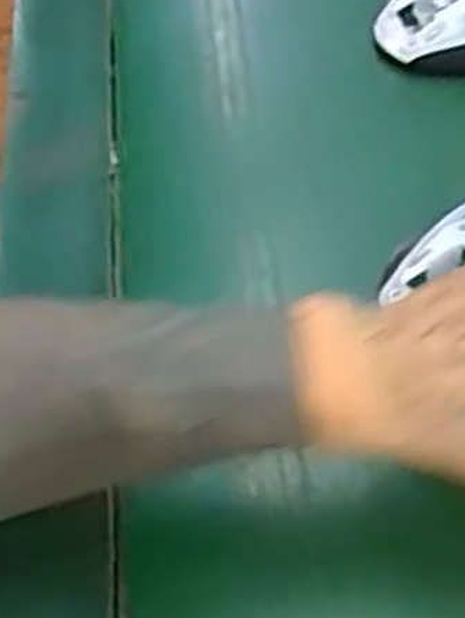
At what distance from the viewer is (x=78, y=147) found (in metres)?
0.524

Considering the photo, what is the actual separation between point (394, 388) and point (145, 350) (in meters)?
0.079

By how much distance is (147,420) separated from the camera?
0.344 m

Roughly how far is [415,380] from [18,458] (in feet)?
0.410

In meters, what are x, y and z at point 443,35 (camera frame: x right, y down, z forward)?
(0.111, -0.144, 0.570)

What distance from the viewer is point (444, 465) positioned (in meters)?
0.350

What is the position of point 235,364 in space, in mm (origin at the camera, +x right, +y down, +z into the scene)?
(1, 17, 343)

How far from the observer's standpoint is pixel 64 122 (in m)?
0.536

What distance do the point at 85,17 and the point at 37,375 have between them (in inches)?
12.54

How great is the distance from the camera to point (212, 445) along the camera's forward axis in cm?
35.9

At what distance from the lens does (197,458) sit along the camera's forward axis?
14.34 inches

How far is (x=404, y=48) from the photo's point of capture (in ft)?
1.911

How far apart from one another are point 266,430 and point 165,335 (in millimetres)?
44

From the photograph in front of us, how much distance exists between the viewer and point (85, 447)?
1.146ft

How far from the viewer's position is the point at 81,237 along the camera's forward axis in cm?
50.9

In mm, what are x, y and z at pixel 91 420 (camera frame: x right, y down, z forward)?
(-43, 34, 342)
